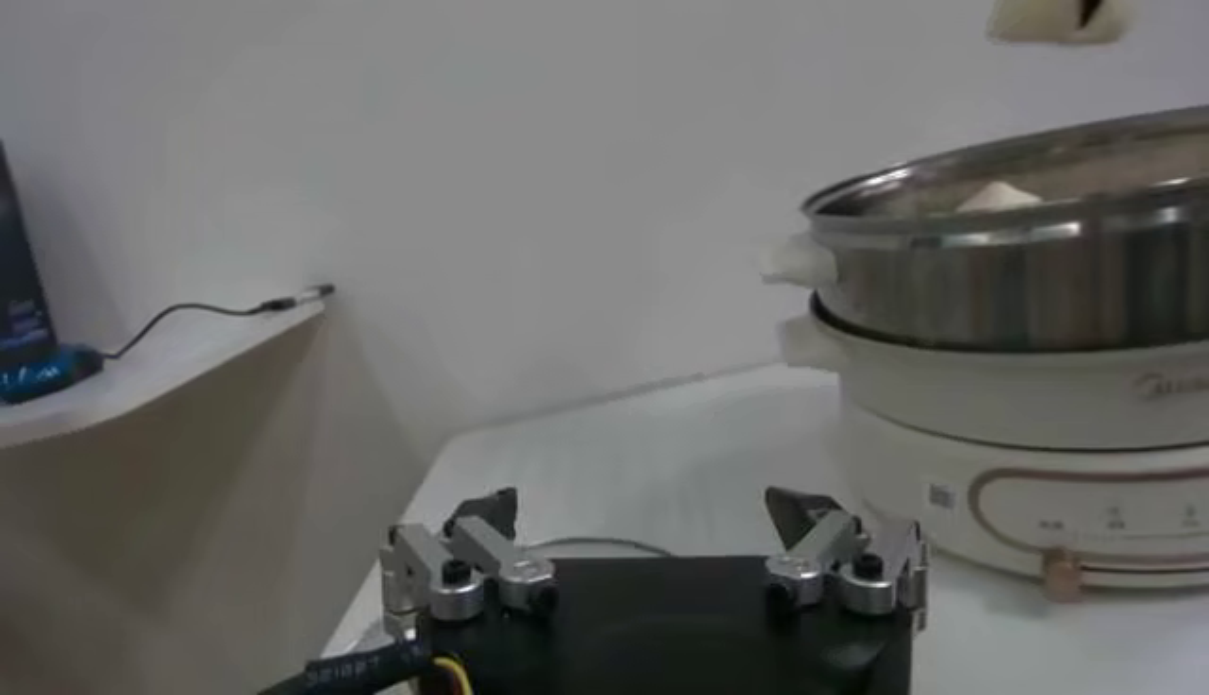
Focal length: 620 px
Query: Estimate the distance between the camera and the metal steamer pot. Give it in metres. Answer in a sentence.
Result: The metal steamer pot appears at a camera distance of 0.268 m.
